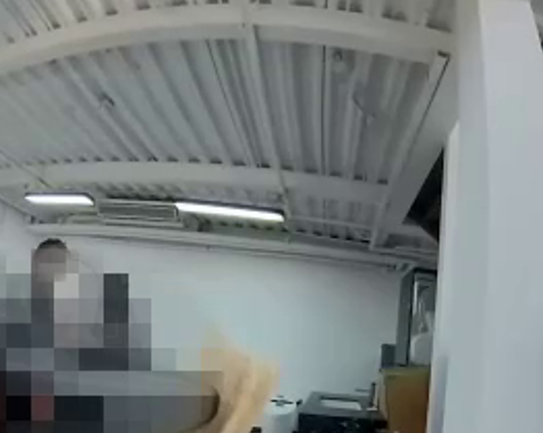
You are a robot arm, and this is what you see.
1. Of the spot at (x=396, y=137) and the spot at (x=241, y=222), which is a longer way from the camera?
the spot at (x=241, y=222)
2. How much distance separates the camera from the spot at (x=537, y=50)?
~84 cm
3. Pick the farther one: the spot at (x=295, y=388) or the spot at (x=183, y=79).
the spot at (x=295, y=388)
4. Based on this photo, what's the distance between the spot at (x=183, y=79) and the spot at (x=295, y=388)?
~363 cm
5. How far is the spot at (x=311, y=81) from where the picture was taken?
~230 cm
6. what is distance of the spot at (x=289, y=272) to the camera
~456 cm
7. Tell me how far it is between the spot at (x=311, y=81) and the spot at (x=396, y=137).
~80 cm
